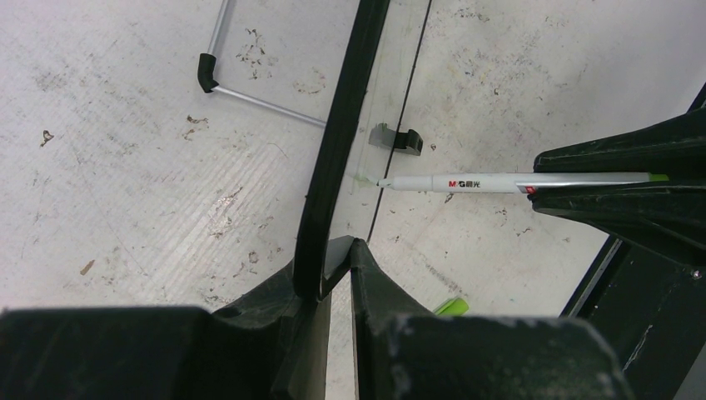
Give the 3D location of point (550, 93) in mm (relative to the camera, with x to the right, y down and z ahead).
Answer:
(179, -99, 320)

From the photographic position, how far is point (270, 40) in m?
0.27

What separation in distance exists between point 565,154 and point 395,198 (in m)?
0.15

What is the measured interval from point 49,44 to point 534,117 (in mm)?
373

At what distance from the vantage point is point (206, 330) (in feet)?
0.12

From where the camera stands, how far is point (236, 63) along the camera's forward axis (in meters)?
0.26

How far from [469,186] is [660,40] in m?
0.33

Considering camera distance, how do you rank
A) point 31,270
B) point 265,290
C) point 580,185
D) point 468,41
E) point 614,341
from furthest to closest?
point 614,341
point 468,41
point 31,270
point 580,185
point 265,290

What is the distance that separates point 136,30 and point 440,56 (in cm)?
22.9

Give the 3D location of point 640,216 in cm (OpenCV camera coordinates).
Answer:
(11.6, 0.5, 14.2)

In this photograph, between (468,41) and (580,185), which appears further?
(468,41)

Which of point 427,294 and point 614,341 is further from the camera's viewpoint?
point 614,341

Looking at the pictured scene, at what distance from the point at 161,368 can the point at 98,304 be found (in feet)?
0.90

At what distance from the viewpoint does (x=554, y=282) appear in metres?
0.33

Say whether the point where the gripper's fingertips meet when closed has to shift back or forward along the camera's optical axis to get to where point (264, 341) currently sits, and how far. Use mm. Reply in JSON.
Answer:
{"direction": "back", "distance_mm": 99}

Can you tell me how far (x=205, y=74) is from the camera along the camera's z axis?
0.26 m

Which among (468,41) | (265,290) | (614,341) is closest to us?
(265,290)

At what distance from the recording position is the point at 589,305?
0.33 m

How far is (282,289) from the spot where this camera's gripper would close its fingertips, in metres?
0.06

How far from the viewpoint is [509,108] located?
1.023ft

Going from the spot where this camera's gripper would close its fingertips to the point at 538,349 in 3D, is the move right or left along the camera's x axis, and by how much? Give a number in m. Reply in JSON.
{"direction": "right", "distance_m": 0.022}

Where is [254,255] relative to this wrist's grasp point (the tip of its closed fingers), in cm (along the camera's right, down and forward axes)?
(-6.7, 2.1, 12.0)

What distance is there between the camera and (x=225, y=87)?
0.26 meters

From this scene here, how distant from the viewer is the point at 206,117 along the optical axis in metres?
0.26

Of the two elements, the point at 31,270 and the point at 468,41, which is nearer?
the point at 31,270

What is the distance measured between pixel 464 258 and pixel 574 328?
0.29m

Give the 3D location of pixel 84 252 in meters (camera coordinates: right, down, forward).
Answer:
(-0.184, 0.033, 0.245)
